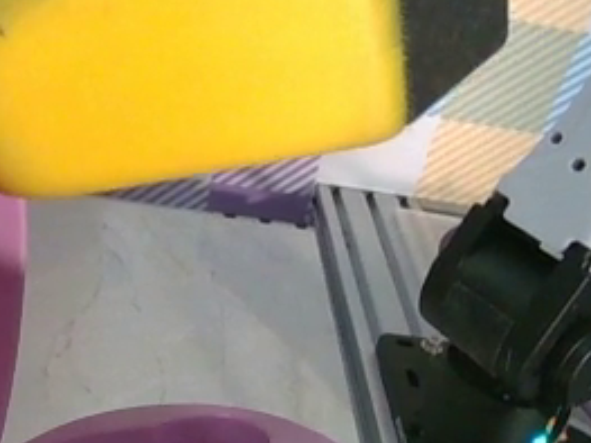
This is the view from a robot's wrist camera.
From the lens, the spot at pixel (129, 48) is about 6.5 cm away.
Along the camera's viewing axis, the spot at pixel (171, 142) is 7.2 cm out.
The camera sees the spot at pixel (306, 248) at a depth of 67.8 cm.
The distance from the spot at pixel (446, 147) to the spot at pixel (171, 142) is 71.7 cm.
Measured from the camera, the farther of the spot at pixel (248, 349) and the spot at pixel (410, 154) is the spot at pixel (410, 154).
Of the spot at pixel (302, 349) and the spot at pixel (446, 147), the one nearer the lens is the spot at pixel (302, 349).
